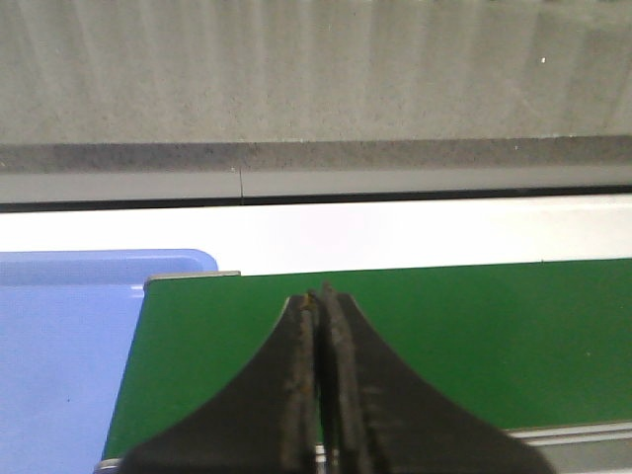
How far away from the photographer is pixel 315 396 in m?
0.079

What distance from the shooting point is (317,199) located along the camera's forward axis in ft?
1.994

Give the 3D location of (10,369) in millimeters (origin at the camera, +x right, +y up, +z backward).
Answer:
(-257, -130, -409)

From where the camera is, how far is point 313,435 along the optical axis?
0.226ft

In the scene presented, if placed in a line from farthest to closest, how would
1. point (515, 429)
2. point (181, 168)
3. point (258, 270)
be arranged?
point (181, 168), point (258, 270), point (515, 429)

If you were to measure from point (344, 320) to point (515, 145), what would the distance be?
21.36 inches

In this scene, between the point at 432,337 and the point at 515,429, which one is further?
the point at 432,337

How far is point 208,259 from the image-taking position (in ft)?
1.578

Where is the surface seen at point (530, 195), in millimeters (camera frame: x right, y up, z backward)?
(277, 26, -631)

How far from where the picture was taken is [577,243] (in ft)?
1.782

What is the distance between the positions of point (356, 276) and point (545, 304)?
15.3 centimetres

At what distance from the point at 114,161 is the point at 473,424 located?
1.797 ft

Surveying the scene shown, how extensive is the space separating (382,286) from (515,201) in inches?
11.14

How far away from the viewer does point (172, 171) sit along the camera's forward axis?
56.1cm

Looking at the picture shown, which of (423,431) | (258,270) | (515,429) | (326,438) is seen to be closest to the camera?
(423,431)

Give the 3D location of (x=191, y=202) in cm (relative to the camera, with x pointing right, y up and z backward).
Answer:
(-15.5, 1.5, -59.6)

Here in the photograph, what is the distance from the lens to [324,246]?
53.7 cm

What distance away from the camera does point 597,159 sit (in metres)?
0.608

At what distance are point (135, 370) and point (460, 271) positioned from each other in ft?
0.891

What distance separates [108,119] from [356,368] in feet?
1.733

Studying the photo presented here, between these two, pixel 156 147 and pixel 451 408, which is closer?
pixel 451 408

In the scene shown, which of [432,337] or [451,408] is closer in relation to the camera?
[451,408]

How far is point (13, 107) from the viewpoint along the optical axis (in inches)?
20.52
